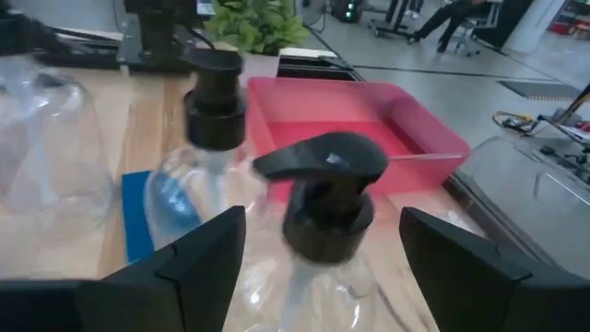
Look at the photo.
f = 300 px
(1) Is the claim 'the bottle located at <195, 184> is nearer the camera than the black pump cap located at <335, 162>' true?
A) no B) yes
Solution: A
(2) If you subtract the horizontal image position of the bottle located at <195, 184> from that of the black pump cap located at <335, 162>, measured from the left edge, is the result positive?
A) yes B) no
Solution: A
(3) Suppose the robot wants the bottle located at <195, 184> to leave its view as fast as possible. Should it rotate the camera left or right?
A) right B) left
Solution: A
